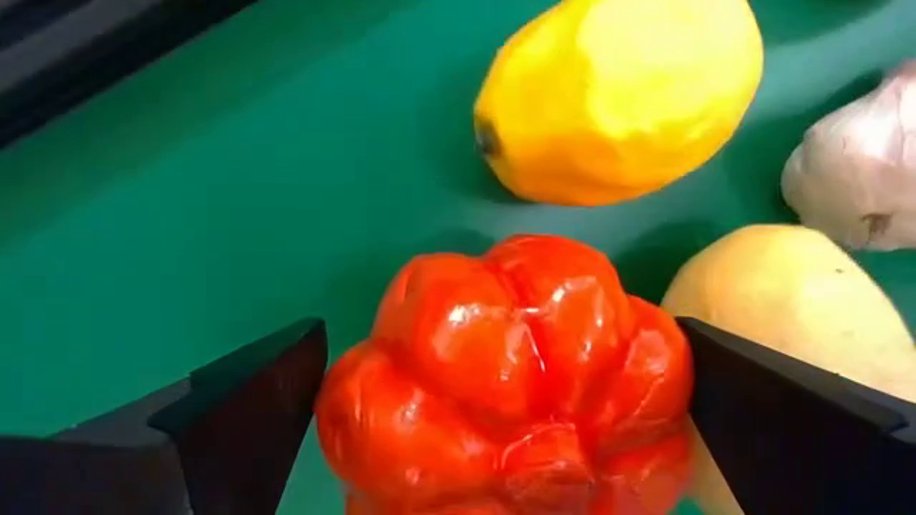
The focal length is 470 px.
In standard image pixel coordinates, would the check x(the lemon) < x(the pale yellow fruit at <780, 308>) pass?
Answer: yes
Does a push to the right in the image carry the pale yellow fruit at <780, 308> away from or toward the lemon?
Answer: away from
